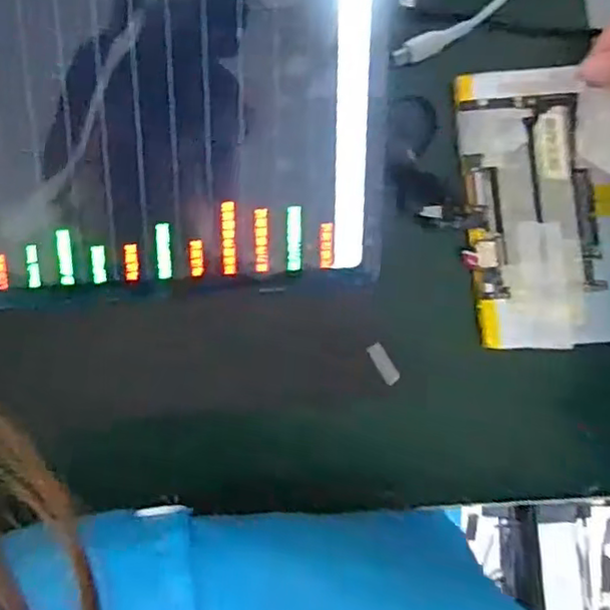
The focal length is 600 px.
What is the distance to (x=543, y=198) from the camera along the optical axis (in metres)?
0.301

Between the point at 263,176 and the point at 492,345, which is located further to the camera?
the point at 492,345

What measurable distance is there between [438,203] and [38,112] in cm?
18.3

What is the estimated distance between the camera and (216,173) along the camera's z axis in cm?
23.4

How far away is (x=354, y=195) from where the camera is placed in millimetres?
252

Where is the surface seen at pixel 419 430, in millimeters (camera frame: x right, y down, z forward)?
(47, 53, 301)

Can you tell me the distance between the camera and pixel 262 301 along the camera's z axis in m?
0.261

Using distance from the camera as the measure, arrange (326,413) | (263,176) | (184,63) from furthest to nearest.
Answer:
(326,413) → (263,176) → (184,63)

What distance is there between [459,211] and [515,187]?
0.089ft

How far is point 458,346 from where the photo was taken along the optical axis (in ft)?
1.002

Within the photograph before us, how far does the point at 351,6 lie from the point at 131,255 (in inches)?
5.08

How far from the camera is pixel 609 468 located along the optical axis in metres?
0.326

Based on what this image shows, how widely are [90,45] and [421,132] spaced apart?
156 mm

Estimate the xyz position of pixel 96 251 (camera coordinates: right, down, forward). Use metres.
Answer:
(-0.085, -0.021, 0.234)

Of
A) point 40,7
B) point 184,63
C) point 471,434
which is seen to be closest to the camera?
point 40,7

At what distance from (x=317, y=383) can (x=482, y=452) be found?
86 mm

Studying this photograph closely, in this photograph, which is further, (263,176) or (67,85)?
(263,176)

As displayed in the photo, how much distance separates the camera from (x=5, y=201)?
21.7 cm

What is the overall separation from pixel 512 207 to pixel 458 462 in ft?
0.384

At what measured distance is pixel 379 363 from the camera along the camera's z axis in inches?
10.93

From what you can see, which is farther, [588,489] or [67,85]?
[588,489]

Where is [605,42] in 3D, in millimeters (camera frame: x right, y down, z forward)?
(134, -122, 295)

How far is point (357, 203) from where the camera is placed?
253 millimetres
